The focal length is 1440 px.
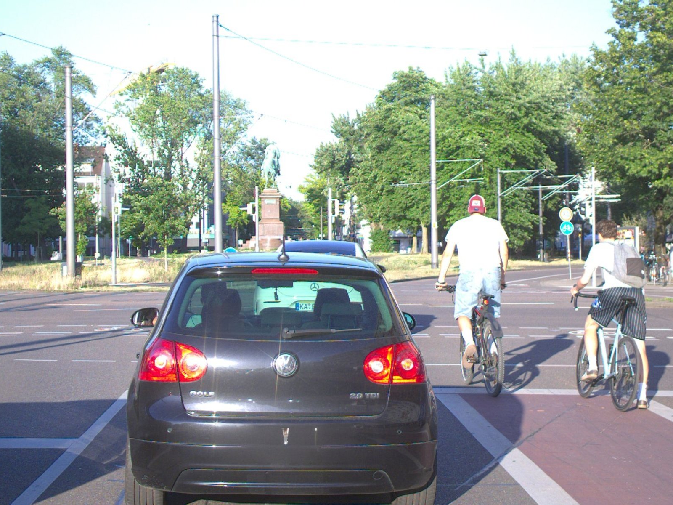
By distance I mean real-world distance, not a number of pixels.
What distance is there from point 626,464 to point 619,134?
5382 cm

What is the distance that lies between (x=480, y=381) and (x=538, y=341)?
252 inches

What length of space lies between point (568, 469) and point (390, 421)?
285cm

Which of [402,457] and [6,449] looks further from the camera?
[6,449]

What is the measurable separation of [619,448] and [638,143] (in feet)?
178

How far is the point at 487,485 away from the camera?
9.21 metres

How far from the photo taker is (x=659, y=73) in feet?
212

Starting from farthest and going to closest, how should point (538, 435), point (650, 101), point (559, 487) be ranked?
1. point (650, 101)
2. point (538, 435)
3. point (559, 487)

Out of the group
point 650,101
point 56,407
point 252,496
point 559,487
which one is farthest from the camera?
point 650,101

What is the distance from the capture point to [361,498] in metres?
7.33

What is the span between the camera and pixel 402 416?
7412 millimetres

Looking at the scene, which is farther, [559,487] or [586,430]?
[586,430]

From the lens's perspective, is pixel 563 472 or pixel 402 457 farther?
pixel 563 472

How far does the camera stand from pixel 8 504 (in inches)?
328

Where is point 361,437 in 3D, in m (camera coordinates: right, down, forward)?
(0.13, 0.93, 7.29)

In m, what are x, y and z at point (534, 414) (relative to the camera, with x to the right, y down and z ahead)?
(1.77, 1.44, 12.91)

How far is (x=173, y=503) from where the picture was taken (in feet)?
26.1

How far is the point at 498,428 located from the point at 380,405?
4.80 metres

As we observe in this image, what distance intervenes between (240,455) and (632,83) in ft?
213

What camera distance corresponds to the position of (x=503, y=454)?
411 inches

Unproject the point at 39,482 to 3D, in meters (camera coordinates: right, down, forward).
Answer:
(-1.86, 1.43, 8.99)

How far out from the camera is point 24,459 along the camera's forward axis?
10002mm

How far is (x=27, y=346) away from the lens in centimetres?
1941
